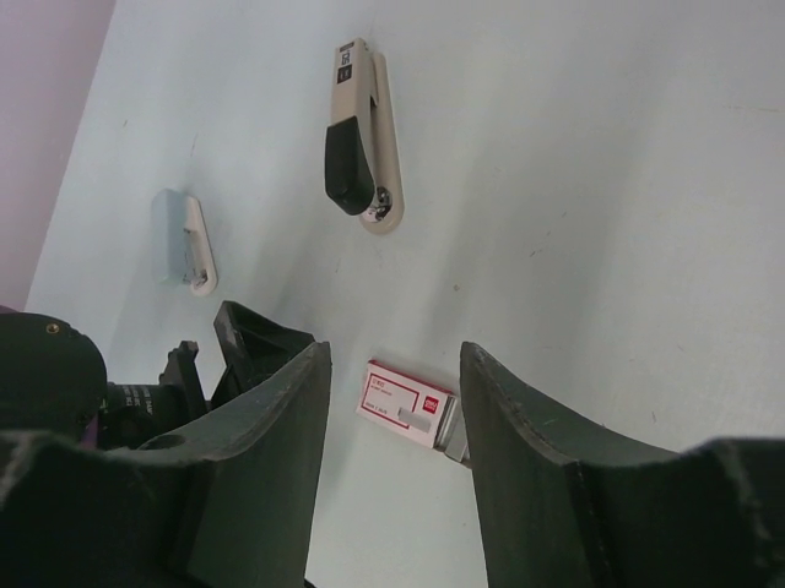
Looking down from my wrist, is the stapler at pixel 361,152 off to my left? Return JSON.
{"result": true}

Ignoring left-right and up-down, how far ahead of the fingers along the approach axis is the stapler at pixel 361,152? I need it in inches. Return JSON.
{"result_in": 8.0}

